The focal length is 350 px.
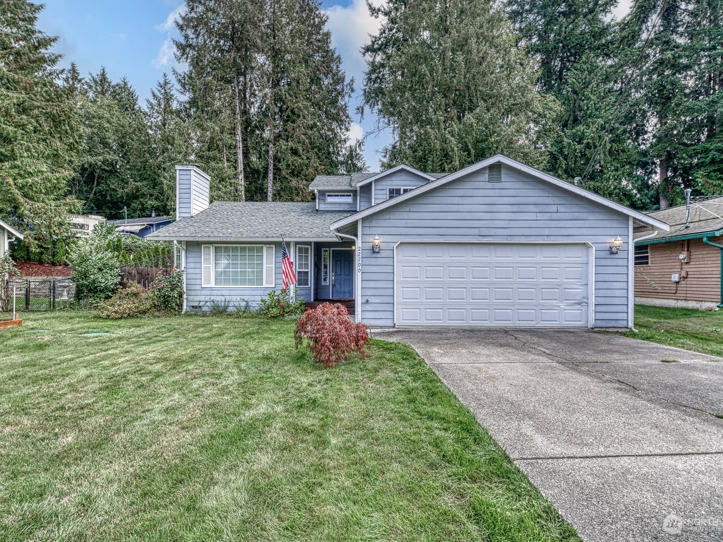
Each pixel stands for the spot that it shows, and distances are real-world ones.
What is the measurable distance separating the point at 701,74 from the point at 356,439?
28198 millimetres

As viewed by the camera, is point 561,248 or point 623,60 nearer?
point 561,248

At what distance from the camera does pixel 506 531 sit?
199 cm

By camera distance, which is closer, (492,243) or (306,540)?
(306,540)

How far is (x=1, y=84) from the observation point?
1459 centimetres

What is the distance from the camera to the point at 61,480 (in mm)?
2357

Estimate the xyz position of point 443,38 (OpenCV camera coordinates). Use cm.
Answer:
(405, -1169, 1775)

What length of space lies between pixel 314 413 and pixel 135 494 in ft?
5.30

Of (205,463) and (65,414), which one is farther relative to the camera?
(65,414)

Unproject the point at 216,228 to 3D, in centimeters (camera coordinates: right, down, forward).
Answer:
(-477, -138, 1119)

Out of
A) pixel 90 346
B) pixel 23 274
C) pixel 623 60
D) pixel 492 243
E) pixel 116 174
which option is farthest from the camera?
pixel 116 174

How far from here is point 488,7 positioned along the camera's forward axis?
18.1 m

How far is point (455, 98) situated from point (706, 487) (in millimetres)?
18793

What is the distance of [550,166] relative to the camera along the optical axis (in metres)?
22.0

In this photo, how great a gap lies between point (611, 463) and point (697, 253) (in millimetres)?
13156

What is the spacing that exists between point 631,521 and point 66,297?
16892 mm

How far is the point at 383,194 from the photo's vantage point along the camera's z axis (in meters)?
13.5

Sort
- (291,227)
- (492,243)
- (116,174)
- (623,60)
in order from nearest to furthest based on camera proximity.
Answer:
(492,243)
(291,227)
(623,60)
(116,174)

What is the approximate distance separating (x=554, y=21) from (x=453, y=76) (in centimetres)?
1250

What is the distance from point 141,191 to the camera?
2546cm

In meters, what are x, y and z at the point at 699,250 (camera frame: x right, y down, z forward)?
(10.93, -0.66, 11.90)

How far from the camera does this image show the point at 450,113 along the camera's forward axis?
18.0m

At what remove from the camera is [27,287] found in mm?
10812
